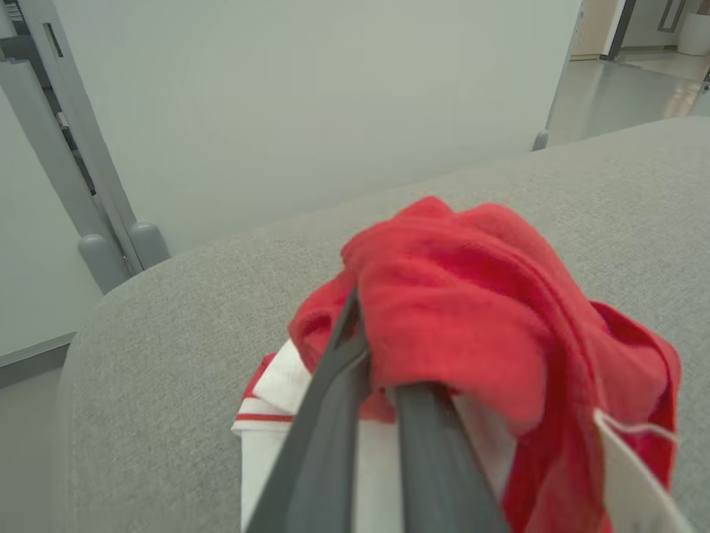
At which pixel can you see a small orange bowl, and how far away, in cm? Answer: The camera can't see the small orange bowl from here.
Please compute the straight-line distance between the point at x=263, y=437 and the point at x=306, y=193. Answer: approx. 55.4 centimeters
